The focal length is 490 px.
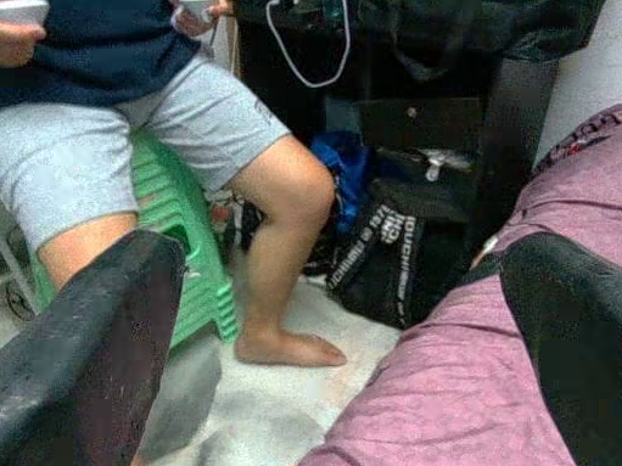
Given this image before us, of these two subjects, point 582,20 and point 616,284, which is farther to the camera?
point 582,20

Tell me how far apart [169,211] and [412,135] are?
51.4cm

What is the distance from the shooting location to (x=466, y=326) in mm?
594

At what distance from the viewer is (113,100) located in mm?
724

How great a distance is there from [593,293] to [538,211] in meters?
0.811

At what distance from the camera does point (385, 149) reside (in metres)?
1.080

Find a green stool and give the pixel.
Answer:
(192, 260)

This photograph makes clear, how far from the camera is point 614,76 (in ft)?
3.450

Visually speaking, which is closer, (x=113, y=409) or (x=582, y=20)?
(x=113, y=409)

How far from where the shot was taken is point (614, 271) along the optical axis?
3.00 inches

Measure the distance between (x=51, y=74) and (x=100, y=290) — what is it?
0.721 metres

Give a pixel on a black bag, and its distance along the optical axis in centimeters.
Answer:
(386, 260), 107.1 centimeters

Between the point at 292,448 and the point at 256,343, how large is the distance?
0.209 meters

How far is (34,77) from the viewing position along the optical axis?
2.178 ft

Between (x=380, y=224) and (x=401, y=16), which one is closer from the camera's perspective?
(x=401, y=16)

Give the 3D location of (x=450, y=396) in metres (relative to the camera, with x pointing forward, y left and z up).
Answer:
(0.504, -0.142, -0.165)

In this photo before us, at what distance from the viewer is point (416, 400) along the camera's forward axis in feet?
1.647

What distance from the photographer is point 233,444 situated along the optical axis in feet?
3.037

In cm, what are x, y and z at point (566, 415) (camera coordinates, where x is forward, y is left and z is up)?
(8.4, -4.3, -3.1)
